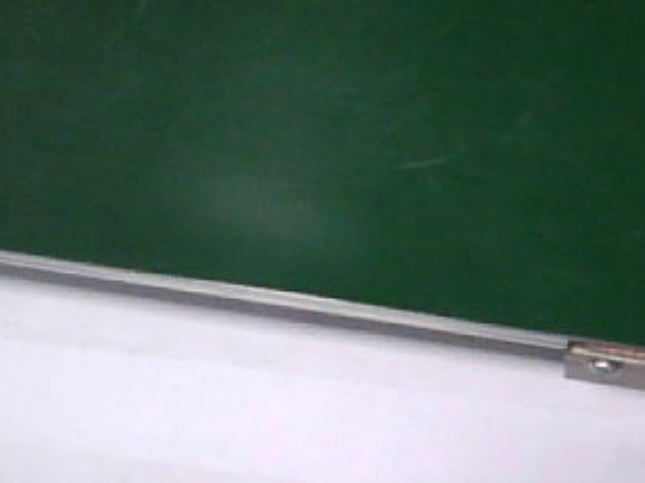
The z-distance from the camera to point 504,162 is 24.7 cm.
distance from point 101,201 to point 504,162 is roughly 9.1 cm
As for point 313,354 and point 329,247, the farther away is point 313,354.
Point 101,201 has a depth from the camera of 26.2 cm.
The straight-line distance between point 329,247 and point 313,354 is 7.5 cm.
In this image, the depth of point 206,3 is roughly 26.6 cm.
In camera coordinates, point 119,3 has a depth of 26.9 cm.
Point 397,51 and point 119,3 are 6.5 cm apart.
